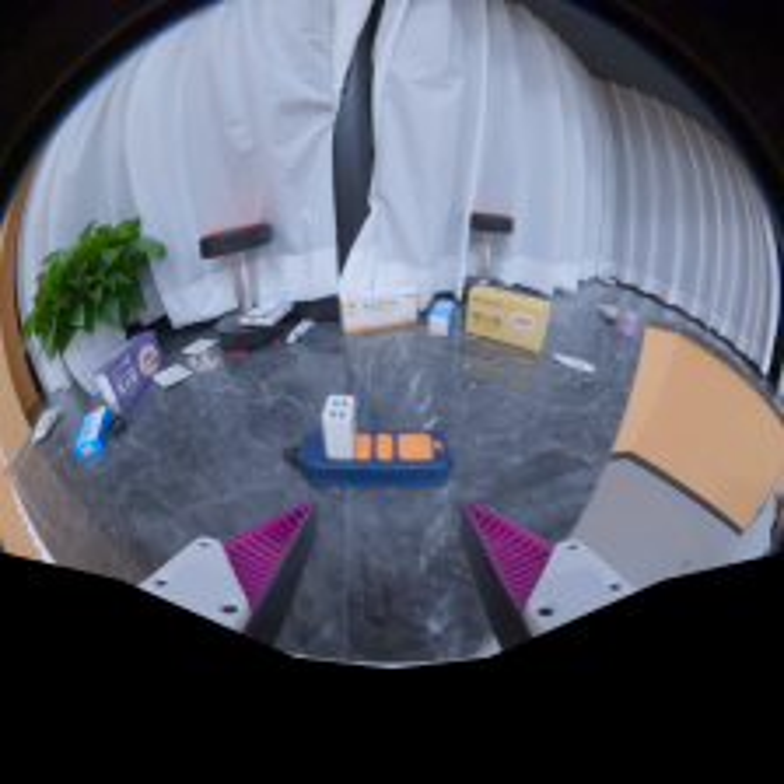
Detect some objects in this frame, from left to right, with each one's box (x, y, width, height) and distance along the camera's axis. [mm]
- blue power strip: [294, 430, 161, 56]; 316 mm
- white plug adapter: [322, 396, 35, 66]; 305 mm
- white orange box: [340, 287, 80, 45]; 669 mm
- small blue white box: [427, 301, 28, 35]; 650 mm
- yellow box: [466, 284, 84, 70]; 602 mm

